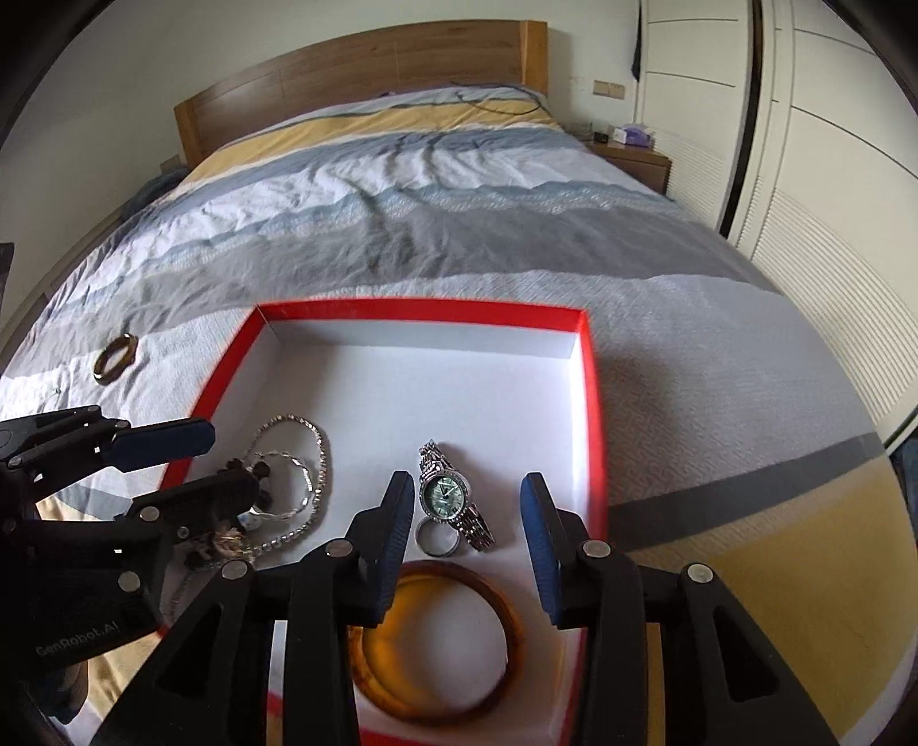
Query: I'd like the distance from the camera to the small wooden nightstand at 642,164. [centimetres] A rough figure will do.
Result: Approximately 112 cm.
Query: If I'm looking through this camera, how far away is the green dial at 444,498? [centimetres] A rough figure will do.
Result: Approximately 15 cm.
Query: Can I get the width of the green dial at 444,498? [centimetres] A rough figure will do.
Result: Approximately 2 cm.
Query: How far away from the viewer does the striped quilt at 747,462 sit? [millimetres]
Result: Approximately 146 mm.
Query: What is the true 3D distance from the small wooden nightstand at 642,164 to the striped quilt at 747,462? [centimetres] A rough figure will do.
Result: Approximately 150 cm.
